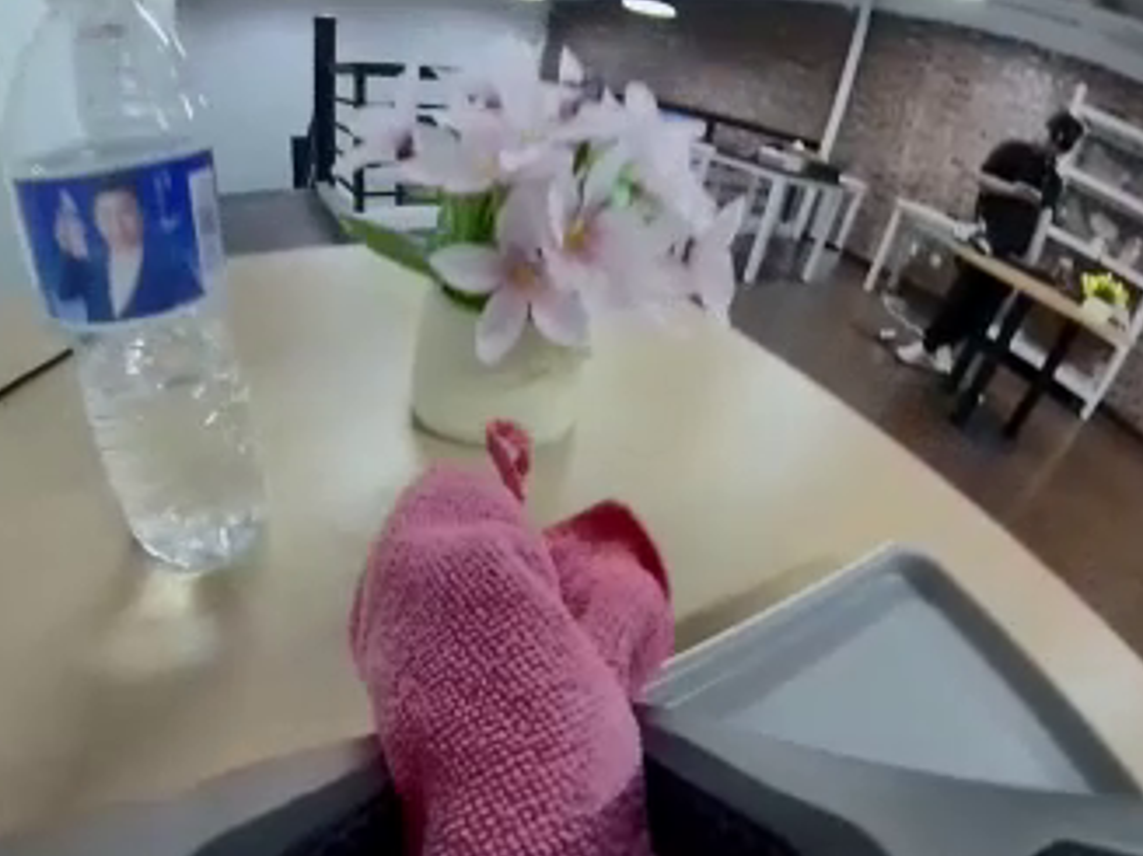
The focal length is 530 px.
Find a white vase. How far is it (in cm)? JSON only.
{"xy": [463, 393], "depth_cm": 27.7}
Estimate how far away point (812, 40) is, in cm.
378.7
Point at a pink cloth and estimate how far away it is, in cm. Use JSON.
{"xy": [543, 791], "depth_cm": 7.6}
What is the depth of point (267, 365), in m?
0.339
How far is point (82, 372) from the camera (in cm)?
14.5
